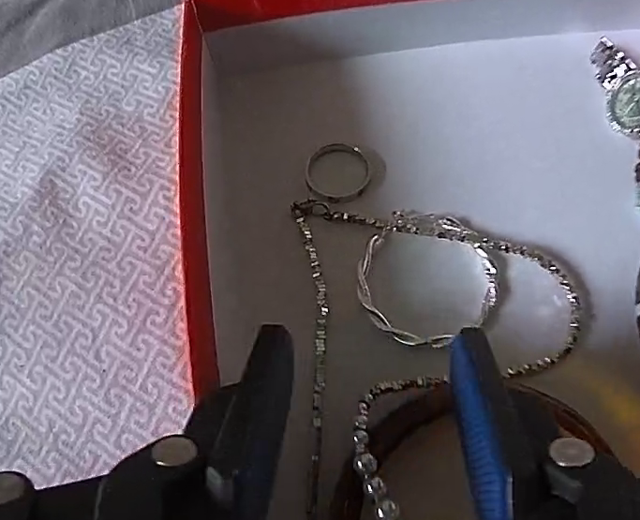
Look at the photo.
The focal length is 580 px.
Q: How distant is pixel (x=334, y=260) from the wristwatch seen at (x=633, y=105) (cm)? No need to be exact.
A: 12 cm
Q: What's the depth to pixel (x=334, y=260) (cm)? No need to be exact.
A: 16 cm
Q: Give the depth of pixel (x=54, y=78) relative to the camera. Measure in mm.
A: 206 mm
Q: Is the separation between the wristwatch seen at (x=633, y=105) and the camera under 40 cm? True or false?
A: true
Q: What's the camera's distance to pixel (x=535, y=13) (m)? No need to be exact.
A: 0.18 m
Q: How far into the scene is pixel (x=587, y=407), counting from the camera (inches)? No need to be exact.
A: 5 in
